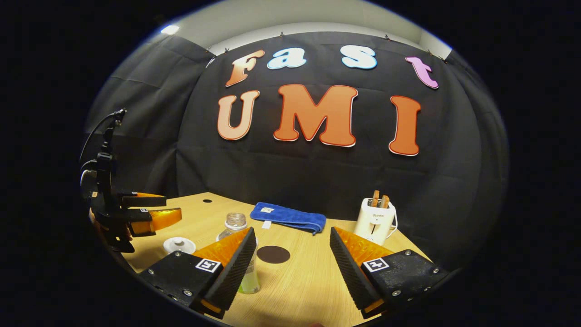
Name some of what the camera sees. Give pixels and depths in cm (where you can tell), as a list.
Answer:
- white toaster (375, 220): 34.6 cm
- folded blue cloth (288, 217): 54.9 cm
- dark round coaster (273, 254): 33.1 cm
- water bottle (233, 225)

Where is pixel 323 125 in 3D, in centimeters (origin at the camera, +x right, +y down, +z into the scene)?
(13.1, -19.5, 56.1)

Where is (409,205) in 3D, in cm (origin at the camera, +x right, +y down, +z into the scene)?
(51.9, 18.9, 46.6)

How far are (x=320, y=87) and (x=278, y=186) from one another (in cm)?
54.9

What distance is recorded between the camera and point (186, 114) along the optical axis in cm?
79.1

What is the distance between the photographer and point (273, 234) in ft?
1.464

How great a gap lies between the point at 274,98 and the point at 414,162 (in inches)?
27.81

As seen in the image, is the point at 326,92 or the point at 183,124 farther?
the point at 183,124

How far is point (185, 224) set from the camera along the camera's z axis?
1.222 ft

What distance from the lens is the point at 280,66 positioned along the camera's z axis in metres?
0.616

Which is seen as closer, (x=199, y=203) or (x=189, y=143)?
(x=199, y=203)

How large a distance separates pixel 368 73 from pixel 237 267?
822mm

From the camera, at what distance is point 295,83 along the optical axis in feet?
1.941

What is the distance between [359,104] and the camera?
1.670ft

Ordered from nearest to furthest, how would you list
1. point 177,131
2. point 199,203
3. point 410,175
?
point 410,175
point 199,203
point 177,131

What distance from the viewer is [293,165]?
2.020ft

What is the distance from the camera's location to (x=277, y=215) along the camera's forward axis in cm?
56.0

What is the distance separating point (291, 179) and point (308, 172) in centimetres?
8.4
